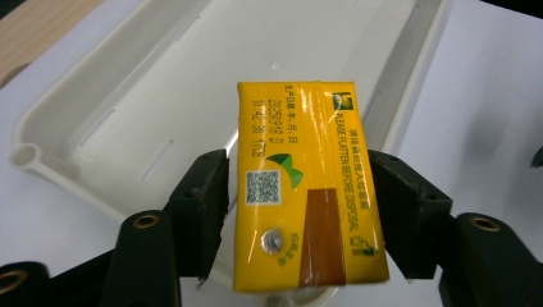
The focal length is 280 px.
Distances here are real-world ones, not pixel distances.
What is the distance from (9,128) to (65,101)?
0.064 metres

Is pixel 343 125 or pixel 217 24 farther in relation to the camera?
pixel 217 24

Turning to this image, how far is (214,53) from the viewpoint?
23.8 centimetres

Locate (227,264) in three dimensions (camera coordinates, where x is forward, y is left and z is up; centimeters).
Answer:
(17.4, 2.8, -6.9)

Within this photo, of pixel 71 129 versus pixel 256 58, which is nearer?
pixel 71 129

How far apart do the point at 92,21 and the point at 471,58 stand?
0.347m

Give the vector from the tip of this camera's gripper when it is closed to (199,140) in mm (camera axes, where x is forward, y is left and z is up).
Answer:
(92, 63, 17)

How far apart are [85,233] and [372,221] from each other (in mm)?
183

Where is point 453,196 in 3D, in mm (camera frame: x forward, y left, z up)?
(193, -127, -30)

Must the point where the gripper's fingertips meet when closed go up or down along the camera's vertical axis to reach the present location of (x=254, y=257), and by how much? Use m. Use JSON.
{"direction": "down", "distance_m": 0.021}

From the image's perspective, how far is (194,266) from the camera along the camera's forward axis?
73mm

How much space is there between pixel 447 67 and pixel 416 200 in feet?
0.724

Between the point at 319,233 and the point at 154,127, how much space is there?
17.1 centimetres

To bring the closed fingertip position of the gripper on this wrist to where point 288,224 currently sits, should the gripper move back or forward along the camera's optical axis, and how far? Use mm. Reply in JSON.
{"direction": "back", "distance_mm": 34}

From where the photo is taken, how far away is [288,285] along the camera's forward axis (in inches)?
2.94

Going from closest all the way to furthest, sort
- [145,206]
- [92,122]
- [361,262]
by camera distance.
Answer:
1. [361,262]
2. [145,206]
3. [92,122]

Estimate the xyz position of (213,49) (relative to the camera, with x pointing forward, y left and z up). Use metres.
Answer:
(0.240, 0.051, 0.090)

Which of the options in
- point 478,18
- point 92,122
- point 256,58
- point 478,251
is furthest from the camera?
point 478,18

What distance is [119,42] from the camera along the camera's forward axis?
0.205m

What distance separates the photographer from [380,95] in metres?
0.221

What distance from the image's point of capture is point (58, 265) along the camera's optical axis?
6.68 inches

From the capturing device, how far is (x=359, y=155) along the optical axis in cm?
8.3

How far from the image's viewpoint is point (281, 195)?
8.3 centimetres

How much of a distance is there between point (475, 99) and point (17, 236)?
346 millimetres

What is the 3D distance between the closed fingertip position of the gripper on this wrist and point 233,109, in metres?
0.118

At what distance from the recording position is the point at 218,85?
0.225 m
